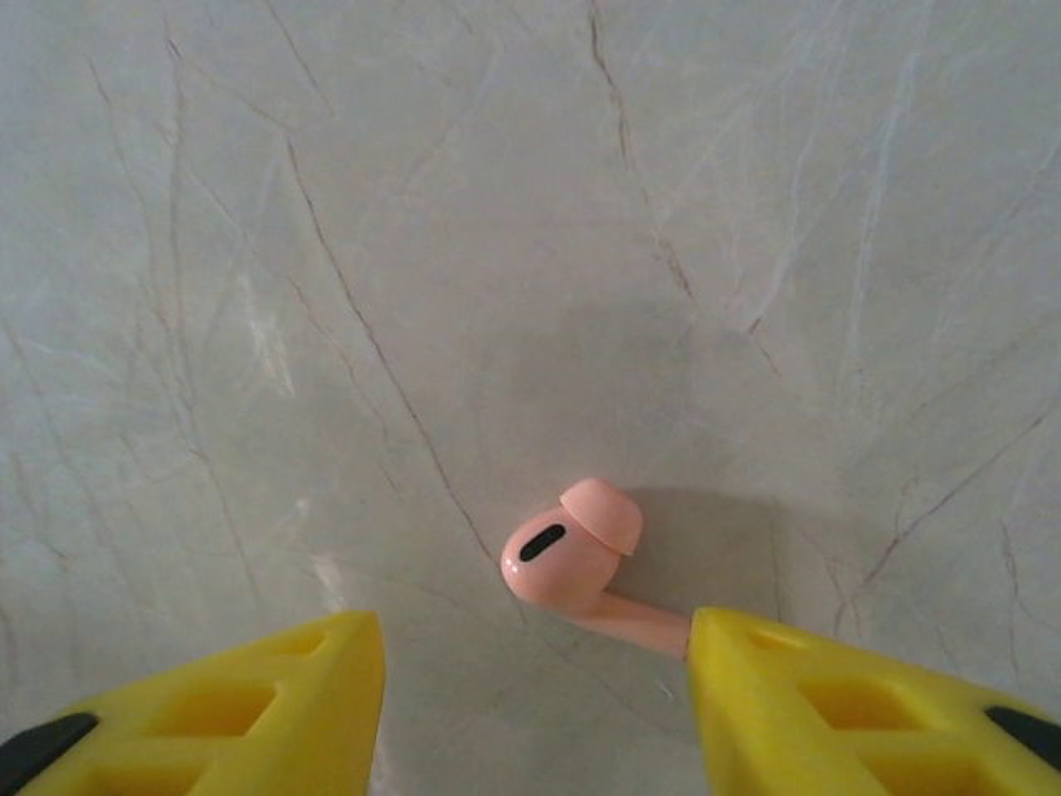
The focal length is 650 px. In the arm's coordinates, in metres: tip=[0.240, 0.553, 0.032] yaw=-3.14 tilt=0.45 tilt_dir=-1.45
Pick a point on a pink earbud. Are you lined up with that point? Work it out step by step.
Pink earbud: pixel (561, 556)
Where the gripper would land: (537, 614)
Offset right in the image ≈ 0.004 m
Offset up in the image ≈ 0.013 m
Image right, in the arm's axes = (cos(yaw), sin(yaw)) = (cos(-3.14), sin(-3.14)) = (-1.000, -0.002)
Image up, in the arm's axes = (-sin(yaw), cos(yaw)) = (0.002, -1.000)
Move = offset right * image right + offset up * image up = 0.004 * (-1.000, -0.002) + 0.013 * (0.002, -1.000) = (-0.004, -0.013) m
New position = tip + move = (0.240, 0.553) + (-0.004, -0.013) = (0.236, 0.540) m
Distance to move = sqrt((-0.004)^2 + (-0.013)^2) = 0.014 m
Lined up (within 0.02 m)? 0.014 < 0.02, so yes
